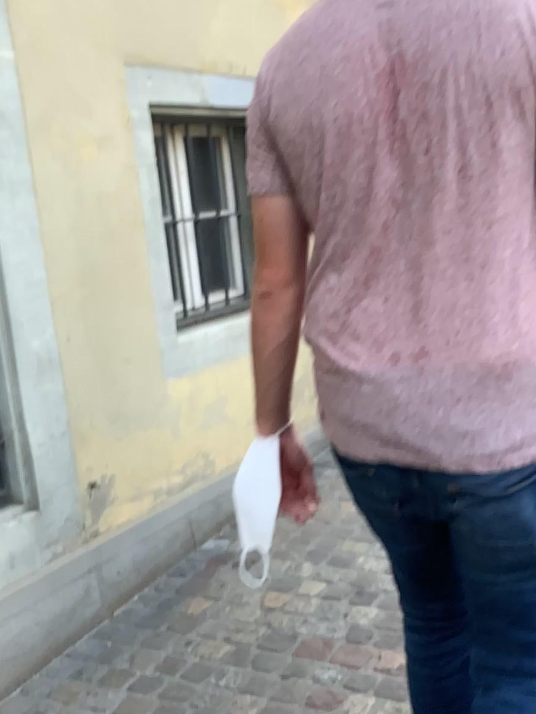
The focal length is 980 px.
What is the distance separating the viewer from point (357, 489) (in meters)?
1.51

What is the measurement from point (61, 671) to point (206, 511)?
0.89 m

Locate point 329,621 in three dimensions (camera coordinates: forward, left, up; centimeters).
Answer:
(282, -18, -77)

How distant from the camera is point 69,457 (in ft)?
9.66

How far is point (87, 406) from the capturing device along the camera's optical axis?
3.07 meters

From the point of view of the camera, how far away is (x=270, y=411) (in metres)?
1.64

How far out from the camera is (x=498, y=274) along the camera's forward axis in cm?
133

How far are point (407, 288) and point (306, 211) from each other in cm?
19

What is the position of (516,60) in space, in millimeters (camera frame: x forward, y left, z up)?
(1298, -327, 390)

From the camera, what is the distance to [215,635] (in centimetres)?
283

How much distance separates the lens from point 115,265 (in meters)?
3.13

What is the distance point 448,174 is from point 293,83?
254 millimetres

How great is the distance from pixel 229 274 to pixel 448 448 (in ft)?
8.90

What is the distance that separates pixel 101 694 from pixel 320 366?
5.05ft

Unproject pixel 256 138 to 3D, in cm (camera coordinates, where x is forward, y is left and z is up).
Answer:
(145, 2, 32)

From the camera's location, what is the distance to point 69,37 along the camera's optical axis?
2965mm

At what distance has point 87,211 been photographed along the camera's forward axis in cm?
306
